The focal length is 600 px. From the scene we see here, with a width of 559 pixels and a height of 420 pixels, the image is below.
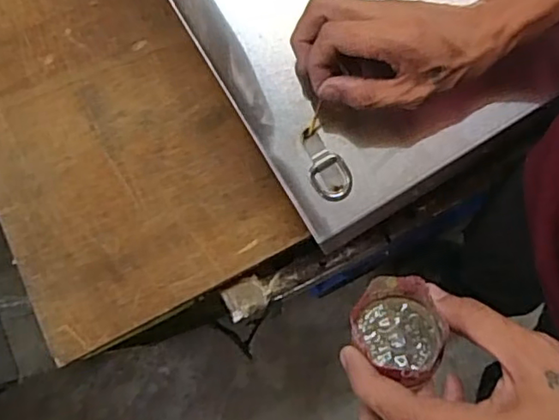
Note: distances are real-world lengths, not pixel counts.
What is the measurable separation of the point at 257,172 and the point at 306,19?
22.5 centimetres

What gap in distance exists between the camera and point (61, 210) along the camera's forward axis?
62.8 cm

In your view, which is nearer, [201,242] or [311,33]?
[311,33]

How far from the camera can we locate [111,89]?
2.122 feet

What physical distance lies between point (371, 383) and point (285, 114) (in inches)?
9.16

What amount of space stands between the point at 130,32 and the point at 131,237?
0.738 feet

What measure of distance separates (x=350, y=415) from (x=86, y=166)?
92.8cm

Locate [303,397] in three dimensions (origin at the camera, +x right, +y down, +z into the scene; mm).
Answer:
(55, 410, 1353)

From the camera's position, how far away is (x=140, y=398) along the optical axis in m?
1.385

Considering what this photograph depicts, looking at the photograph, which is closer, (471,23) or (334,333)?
(471,23)

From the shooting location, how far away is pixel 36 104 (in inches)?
25.61

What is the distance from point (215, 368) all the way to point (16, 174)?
0.850 metres

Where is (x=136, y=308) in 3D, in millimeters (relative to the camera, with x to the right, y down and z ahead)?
(-137, 94, 599)

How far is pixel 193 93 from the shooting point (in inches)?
24.91

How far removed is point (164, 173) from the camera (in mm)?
617

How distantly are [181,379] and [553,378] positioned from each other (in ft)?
3.883

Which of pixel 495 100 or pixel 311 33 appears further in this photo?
pixel 495 100

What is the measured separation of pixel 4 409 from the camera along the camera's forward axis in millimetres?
1405

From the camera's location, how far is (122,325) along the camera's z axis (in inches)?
23.60

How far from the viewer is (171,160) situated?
62.2 centimetres

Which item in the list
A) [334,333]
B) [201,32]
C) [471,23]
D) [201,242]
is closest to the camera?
[471,23]

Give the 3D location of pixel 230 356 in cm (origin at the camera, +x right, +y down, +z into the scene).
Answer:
(-10.8, 32.6, 138.9)

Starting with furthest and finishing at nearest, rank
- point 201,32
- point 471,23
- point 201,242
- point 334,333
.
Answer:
point 334,333 → point 201,242 → point 201,32 → point 471,23
